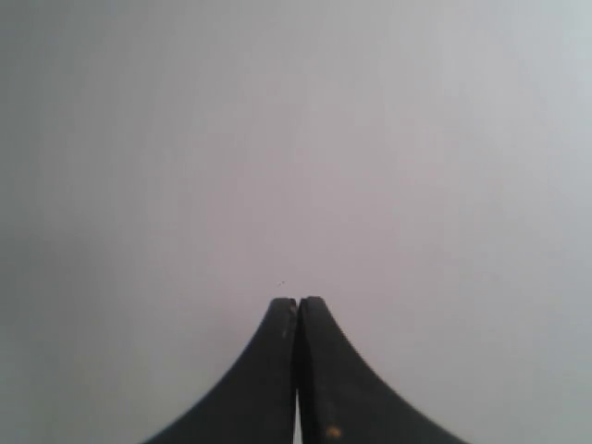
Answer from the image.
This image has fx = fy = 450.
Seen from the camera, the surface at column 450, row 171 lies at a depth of 65 cm.
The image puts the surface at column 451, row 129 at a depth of 65 cm.
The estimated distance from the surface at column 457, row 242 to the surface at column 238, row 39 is 44 cm.
